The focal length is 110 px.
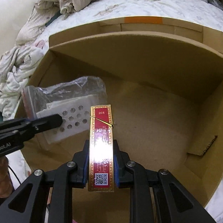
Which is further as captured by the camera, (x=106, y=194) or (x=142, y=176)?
(x=106, y=194)

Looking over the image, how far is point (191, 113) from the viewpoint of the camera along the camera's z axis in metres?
0.13

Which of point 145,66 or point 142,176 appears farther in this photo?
point 145,66

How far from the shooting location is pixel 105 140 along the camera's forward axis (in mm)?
97

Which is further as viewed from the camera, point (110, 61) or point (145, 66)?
point (110, 61)

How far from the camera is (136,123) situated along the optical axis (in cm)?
16.3

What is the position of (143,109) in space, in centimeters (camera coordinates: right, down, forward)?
(5.0, -0.4, 16.6)

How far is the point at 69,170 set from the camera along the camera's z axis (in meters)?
0.07

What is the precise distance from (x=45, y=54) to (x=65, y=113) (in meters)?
0.14

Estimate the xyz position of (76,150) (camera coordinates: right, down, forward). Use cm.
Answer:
(-6.2, 7.1, 18.3)

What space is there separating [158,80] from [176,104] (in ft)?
0.15

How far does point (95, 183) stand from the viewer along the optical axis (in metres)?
0.08

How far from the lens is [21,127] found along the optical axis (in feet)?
0.29

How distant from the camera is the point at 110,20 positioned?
0.741 feet

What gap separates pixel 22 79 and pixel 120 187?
20.40 inches

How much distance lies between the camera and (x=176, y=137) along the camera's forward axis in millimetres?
133

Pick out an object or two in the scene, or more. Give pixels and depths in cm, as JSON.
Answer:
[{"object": "large open cardboard box", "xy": [167, 70], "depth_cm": 11.2}]

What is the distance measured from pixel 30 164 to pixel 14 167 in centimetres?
32.1
